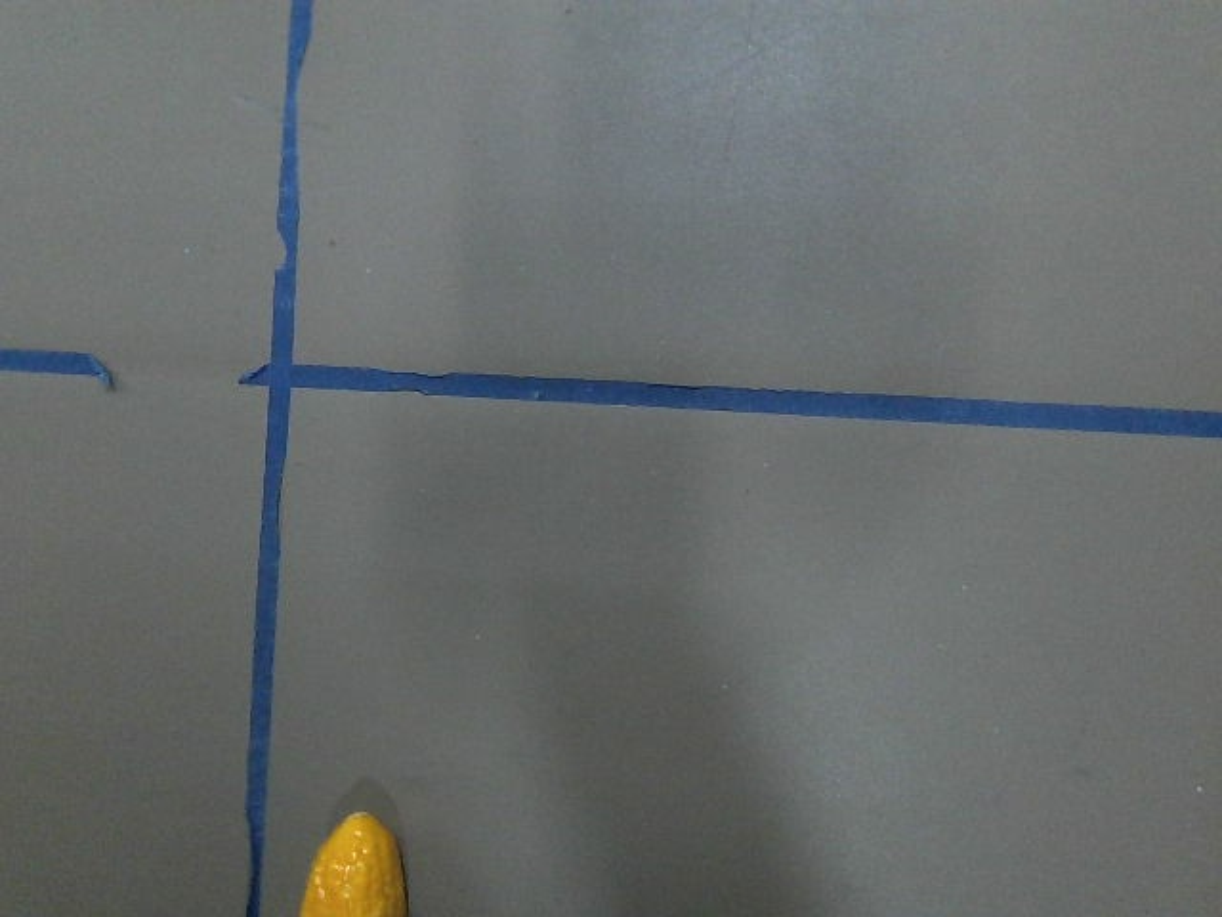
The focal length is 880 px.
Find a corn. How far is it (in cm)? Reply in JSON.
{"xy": [358, 868], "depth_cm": 35.3}
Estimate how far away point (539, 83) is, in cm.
36.6
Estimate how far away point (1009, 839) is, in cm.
35.1
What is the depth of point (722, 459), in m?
0.361
